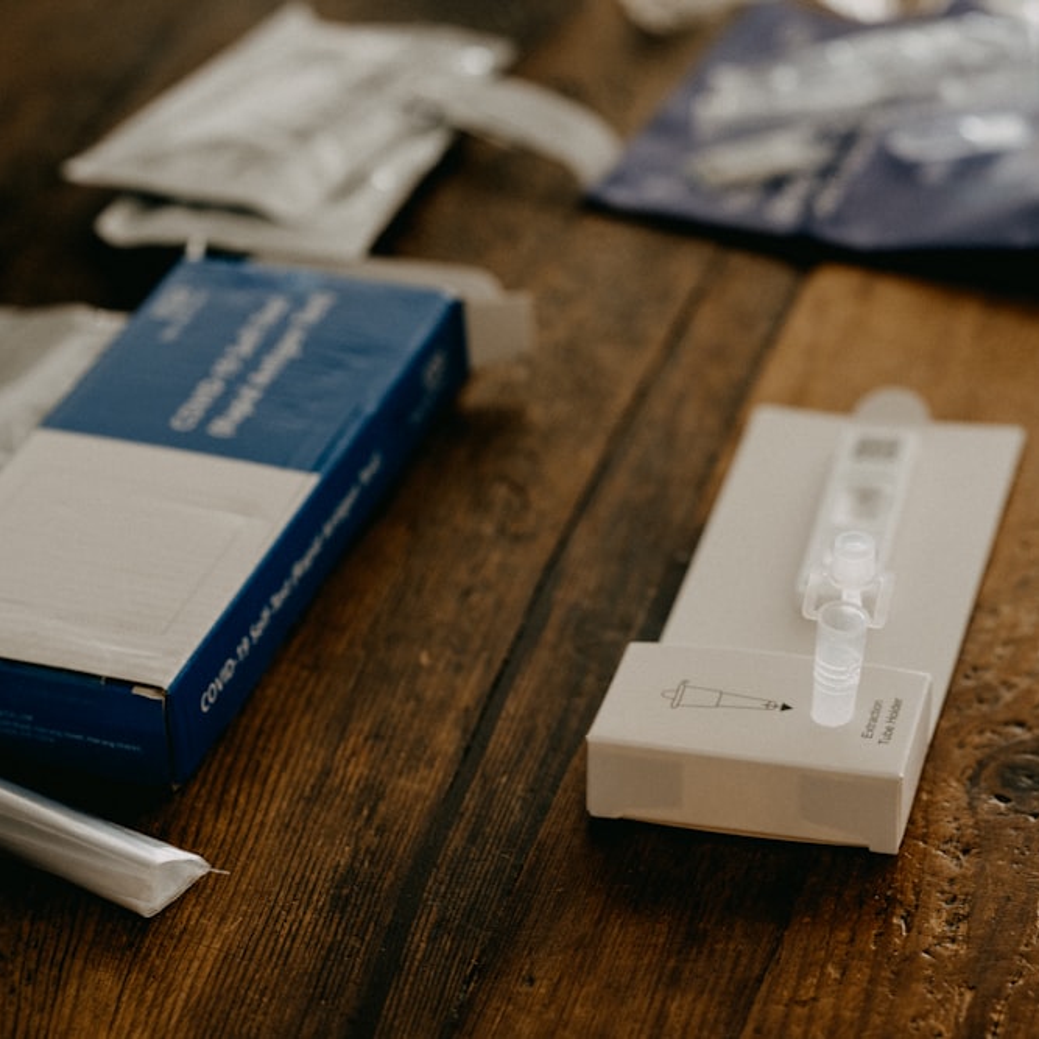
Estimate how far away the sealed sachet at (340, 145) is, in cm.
86.6
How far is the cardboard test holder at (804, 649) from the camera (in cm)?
68.4
